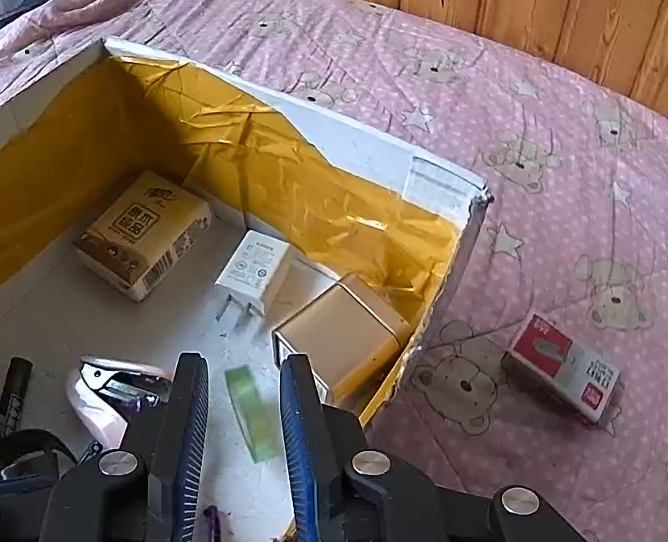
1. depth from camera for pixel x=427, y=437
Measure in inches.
About 9.8 in.
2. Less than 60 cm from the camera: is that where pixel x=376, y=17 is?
Yes.
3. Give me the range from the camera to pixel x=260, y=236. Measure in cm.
About 28.7 cm.
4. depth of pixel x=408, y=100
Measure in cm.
About 39.8 cm.
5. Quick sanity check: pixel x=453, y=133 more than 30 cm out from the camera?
Yes.
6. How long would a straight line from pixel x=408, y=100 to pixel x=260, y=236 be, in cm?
About 19.7 cm.
